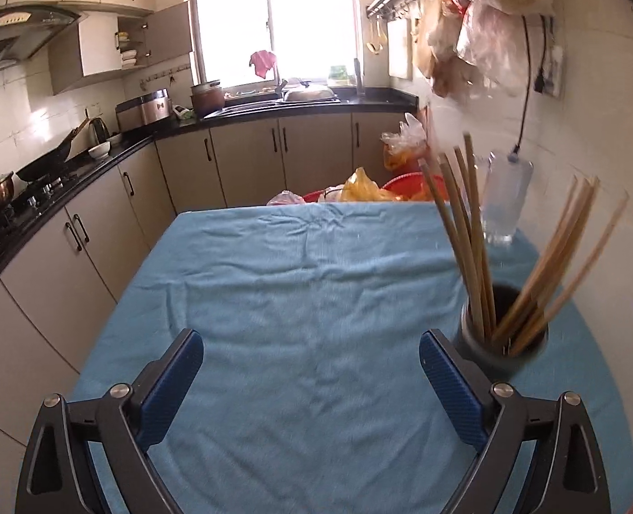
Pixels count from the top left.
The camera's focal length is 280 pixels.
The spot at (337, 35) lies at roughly 55.3 inches from the camera.
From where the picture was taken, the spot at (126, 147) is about 42.5 inches away.
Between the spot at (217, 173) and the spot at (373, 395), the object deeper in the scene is the spot at (217, 173).
